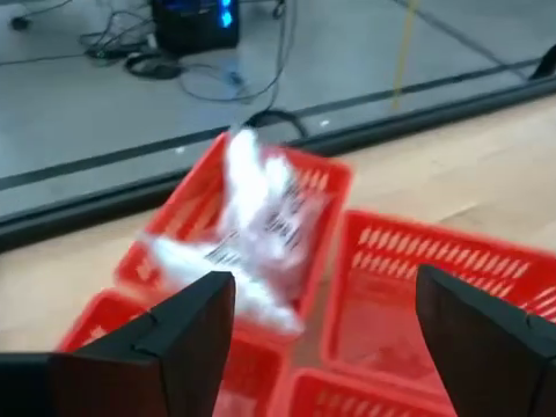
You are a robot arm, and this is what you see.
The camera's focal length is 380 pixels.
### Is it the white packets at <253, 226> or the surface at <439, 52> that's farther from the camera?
surface at <439, 52>

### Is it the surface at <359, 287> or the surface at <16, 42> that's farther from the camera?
surface at <16, 42>

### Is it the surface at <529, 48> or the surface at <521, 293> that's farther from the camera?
surface at <529, 48>

